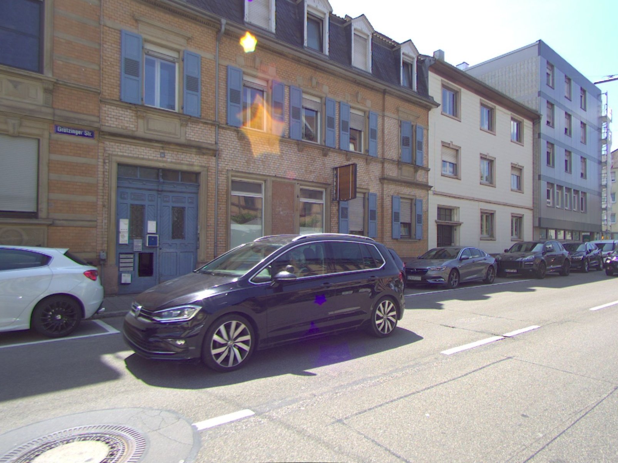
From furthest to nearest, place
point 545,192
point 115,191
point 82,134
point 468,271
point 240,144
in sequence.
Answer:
point 545,192, point 468,271, point 240,144, point 115,191, point 82,134

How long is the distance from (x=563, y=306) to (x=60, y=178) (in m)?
12.0

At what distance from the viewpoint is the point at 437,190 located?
1906cm

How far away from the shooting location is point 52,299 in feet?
19.2

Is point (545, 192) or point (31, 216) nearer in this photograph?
point (31, 216)

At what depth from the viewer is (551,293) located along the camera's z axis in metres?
10.8

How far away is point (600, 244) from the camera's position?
26795 mm

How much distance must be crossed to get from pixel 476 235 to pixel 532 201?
7815 millimetres

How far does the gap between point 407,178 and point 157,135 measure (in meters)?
11.0

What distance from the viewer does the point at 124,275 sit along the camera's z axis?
10.2m

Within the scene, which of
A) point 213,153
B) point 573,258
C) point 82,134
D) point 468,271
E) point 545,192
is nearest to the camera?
point 82,134

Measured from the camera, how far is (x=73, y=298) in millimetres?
6185

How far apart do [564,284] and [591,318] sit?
6.49 m

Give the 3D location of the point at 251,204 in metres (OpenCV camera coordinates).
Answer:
(-2.41, -1.09, 16.00)

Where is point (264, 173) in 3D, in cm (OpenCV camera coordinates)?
(-151, -187, 1287)

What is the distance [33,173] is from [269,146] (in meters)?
6.79

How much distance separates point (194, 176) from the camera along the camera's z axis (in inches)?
480

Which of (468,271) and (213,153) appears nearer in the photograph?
(213,153)

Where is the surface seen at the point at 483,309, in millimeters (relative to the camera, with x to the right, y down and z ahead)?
(3740, 1603, 8190)

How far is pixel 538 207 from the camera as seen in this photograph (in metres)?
26.1

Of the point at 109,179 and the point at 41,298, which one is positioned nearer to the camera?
the point at 41,298

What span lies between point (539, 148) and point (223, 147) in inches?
919

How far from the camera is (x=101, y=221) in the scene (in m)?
9.66
